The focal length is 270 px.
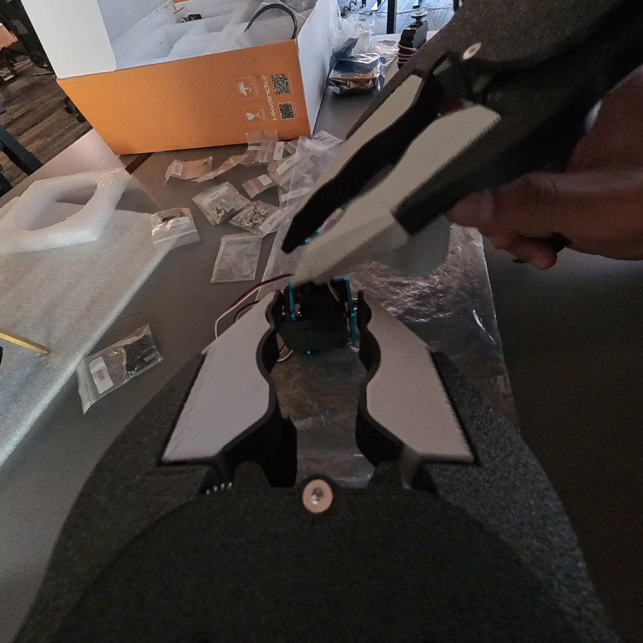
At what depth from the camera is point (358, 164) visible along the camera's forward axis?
13.3 centimetres

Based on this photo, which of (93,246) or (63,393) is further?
(93,246)

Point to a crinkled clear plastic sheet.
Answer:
[428, 288]

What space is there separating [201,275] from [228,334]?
0.536 ft

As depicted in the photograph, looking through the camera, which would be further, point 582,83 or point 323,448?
point 323,448

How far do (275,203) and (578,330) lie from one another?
26.8 cm

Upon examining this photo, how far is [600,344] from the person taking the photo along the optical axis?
0.164 m

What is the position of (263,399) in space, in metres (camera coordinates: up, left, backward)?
(-0.022, 0.016, -0.076)

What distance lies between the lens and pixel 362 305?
0.409ft

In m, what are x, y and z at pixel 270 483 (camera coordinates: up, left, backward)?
(-0.090, 0.028, -0.150)

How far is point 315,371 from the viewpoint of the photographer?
0.593 ft

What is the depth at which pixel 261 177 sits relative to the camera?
0.296m

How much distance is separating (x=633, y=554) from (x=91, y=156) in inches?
25.31

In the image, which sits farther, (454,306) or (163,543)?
(454,306)

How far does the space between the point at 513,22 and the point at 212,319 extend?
8.57 inches

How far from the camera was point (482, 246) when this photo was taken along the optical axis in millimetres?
213

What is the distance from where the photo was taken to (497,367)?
16.6cm

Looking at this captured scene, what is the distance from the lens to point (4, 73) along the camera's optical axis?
136.73 inches
